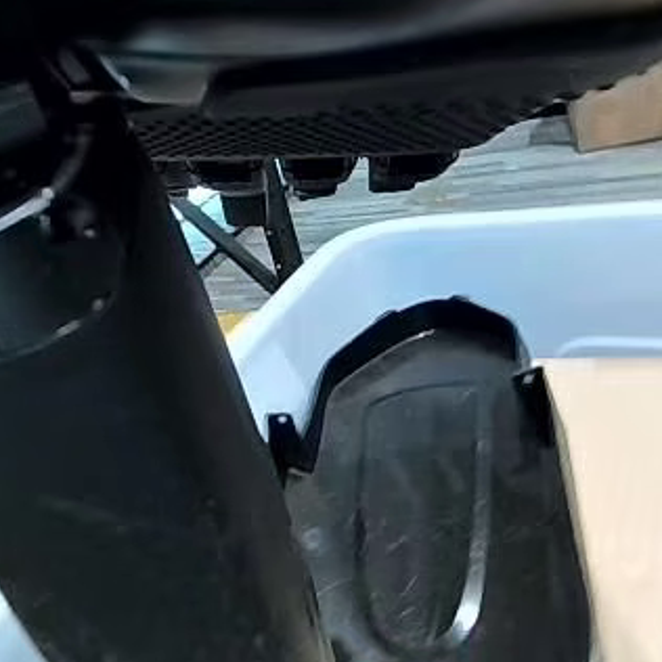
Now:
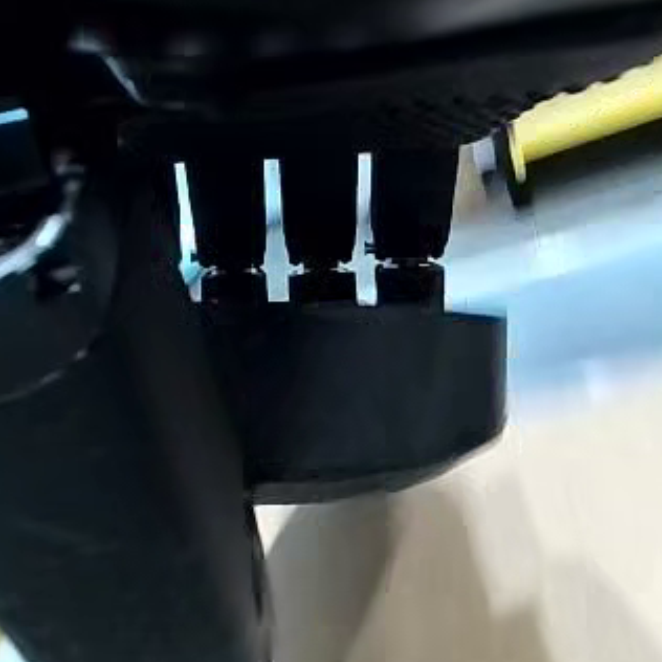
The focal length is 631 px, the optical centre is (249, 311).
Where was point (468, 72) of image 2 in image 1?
on the gripper
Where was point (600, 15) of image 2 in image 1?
on the gripper
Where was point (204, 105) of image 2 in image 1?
on the gripper
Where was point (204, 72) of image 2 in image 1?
on the gripper
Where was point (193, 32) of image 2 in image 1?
on the gripper
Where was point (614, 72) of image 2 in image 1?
on the gripper
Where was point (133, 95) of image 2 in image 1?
on the gripper
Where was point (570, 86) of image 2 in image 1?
on the gripper
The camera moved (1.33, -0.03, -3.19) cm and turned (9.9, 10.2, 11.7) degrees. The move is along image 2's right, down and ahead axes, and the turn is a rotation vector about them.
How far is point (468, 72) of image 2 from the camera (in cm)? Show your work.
Match in image 1: it moves with the camera, so can't triangulate
Depth ≈ 6.1 cm
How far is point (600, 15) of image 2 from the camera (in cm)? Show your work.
Match in image 1: it moves with the camera, so can't triangulate
Depth ≈ 5.5 cm
